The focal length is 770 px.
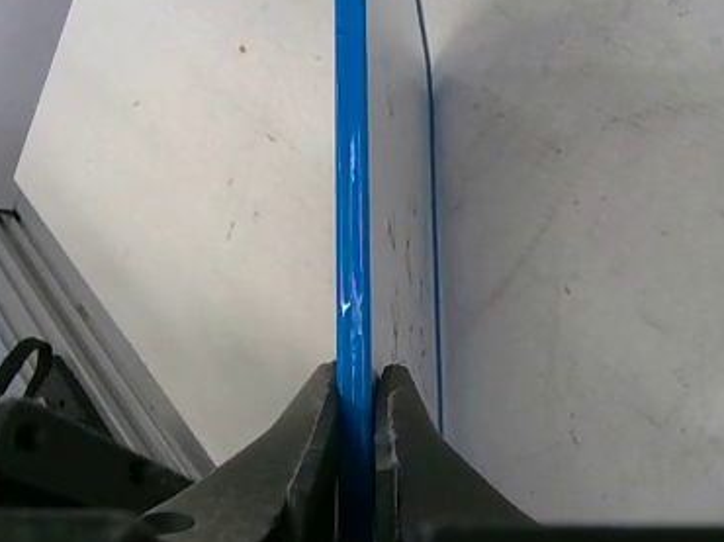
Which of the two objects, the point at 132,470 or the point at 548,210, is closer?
the point at 132,470

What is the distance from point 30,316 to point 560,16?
1.630 ft

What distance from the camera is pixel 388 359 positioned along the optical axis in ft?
0.473

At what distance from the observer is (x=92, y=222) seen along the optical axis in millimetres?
577

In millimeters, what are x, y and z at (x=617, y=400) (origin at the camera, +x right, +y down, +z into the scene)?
(94, 48, 277)

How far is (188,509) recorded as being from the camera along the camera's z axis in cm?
7.9

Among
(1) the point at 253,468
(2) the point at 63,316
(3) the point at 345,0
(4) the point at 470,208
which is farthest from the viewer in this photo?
(2) the point at 63,316

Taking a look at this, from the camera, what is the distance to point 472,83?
34.2 cm

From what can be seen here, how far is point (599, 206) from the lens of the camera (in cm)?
29.1

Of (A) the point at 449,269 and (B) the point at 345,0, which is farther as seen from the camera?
(A) the point at 449,269

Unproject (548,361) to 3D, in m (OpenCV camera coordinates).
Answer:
(0.074, 0.036, 0.299)

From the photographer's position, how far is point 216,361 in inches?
17.76

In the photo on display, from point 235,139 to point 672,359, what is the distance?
0.953ft

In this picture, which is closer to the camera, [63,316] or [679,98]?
[679,98]

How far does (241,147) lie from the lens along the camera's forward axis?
1.501 ft

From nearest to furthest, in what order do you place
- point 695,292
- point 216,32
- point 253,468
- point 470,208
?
point 253,468 < point 695,292 < point 470,208 < point 216,32

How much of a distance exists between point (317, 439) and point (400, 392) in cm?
2.3

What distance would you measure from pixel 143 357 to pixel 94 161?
16.9cm

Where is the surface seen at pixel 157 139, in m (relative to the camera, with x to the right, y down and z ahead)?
(-0.137, -0.088, 0.525)

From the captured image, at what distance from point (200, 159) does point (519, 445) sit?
0.282m

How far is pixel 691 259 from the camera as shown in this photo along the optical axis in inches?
10.40

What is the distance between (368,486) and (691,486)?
18.5 centimetres

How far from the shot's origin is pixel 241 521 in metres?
0.076
